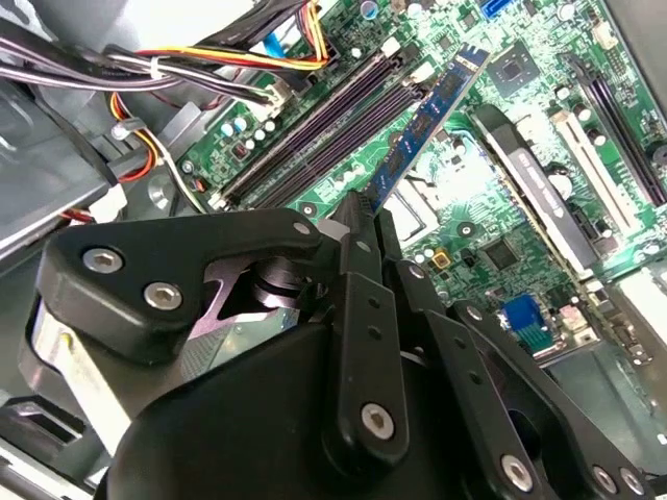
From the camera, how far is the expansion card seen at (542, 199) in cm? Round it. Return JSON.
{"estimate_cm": 18}
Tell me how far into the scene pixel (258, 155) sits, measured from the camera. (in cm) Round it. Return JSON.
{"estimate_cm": 26}
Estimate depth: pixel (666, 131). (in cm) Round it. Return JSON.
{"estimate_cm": 23}
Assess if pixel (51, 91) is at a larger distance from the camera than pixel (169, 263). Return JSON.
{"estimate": true}
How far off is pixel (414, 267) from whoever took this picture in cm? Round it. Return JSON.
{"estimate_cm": 13}
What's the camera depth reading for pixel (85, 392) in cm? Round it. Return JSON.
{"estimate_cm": 7}
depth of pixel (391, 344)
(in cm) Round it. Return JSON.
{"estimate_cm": 8}
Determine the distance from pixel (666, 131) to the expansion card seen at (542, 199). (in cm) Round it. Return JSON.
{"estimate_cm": 11}
